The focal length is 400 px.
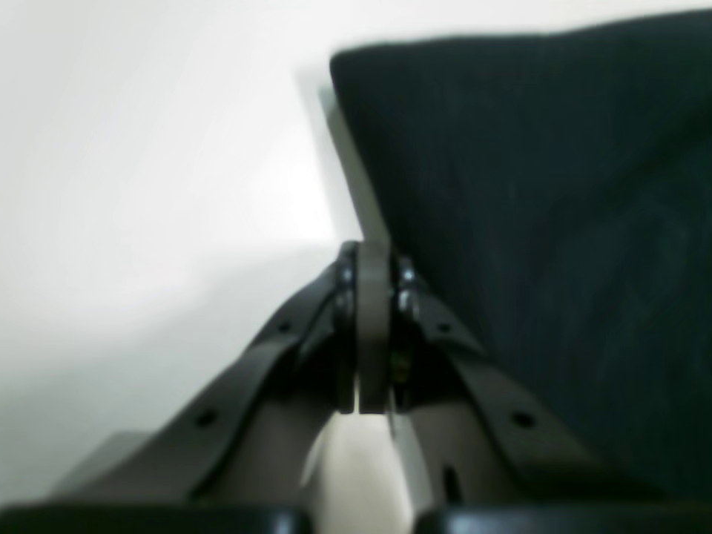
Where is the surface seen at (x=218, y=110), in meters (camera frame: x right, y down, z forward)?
(-0.044, -0.050, 0.130)

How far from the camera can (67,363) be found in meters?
0.117

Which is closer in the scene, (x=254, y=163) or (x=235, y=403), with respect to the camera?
(x=235, y=403)

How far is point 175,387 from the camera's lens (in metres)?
0.118

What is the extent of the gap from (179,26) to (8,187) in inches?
2.82

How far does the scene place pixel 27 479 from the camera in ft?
0.367

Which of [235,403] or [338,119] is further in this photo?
[338,119]

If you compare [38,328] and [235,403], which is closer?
[235,403]

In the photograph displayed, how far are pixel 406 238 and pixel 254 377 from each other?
7.2 centimetres

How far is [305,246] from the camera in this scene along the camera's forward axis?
0.128 m

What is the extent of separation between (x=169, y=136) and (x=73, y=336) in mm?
66

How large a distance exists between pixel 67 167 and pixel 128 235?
2.7 cm

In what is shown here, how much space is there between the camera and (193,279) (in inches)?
4.89

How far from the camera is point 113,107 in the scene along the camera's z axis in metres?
0.126

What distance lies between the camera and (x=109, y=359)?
4.66 inches

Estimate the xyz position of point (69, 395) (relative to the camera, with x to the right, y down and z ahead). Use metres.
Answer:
(-0.082, 0.037, 0.116)

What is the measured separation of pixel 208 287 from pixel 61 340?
0.043 meters

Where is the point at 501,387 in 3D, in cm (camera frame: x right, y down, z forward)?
(2.5, 2.1, 6.9)

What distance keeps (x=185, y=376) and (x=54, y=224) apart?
0.060 metres

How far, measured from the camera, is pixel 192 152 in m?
0.128

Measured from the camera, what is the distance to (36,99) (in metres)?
0.124
